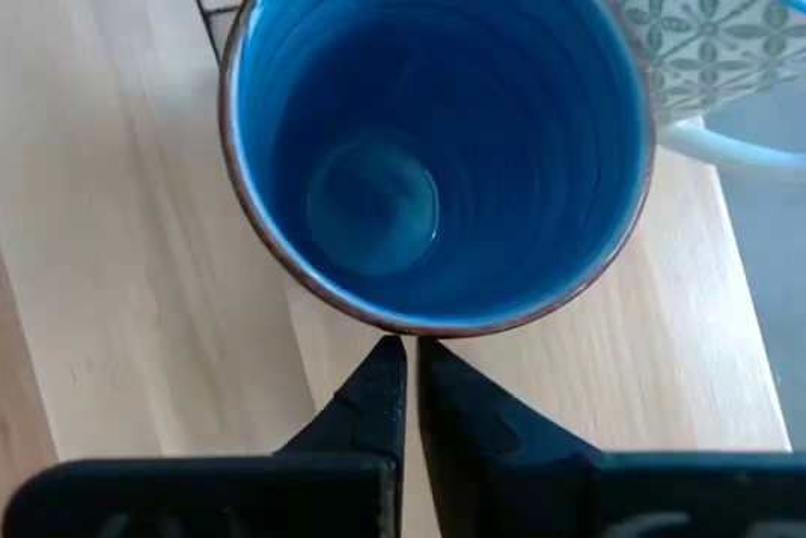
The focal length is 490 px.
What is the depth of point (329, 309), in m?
0.192
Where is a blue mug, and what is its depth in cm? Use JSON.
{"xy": [439, 145], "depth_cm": 15.5}
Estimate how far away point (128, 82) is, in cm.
22.7
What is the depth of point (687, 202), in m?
0.214
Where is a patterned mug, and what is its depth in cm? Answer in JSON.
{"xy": [726, 47], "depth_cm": 12.2}
